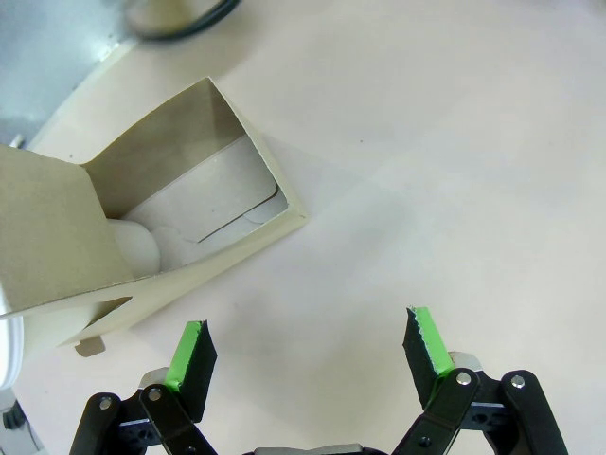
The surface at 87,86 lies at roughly 11.3 inches from the camera.
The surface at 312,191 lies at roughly 9.7 inches from the camera.
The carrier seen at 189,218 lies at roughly 10.1 inches from the camera.
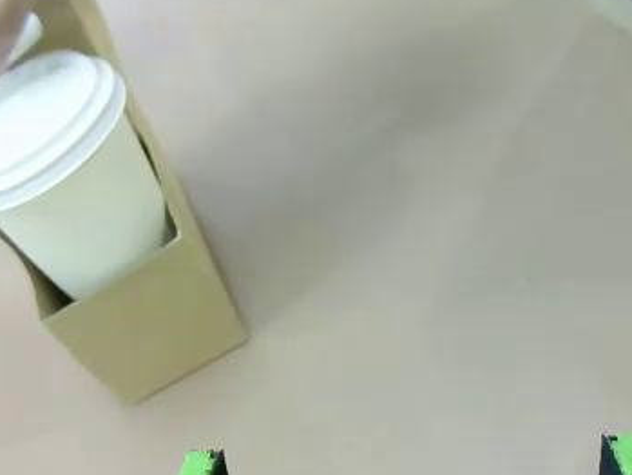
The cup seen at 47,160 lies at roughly 10.0 inches from the camera.
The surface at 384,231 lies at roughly 15.6 inches from the camera.
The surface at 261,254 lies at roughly 16.2 inches from the camera.
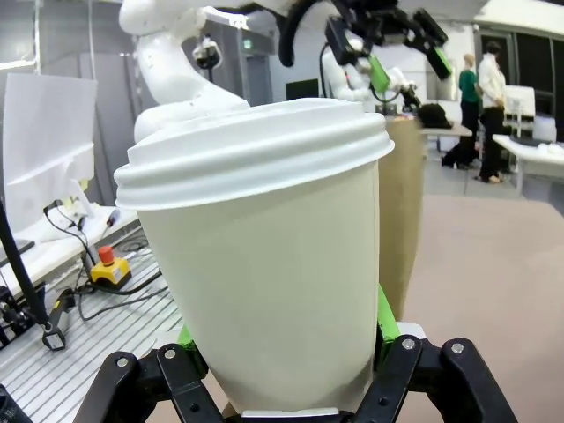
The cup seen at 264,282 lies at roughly 3.0 inches from the camera.
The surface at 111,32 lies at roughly 109.6 inches from the camera.
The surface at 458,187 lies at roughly 127.9 inches from the camera.
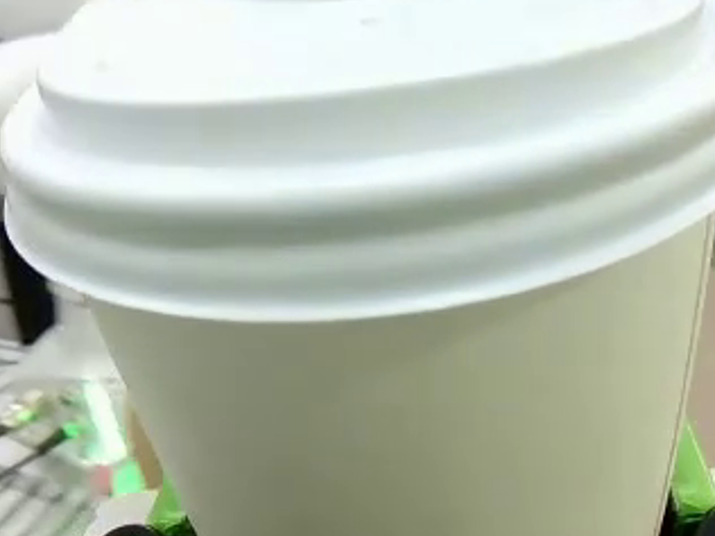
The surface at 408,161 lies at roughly 2.5 inches from the camera.
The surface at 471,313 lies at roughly 2.7 inches from the camera.
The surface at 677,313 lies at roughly 3.2 inches from the camera.
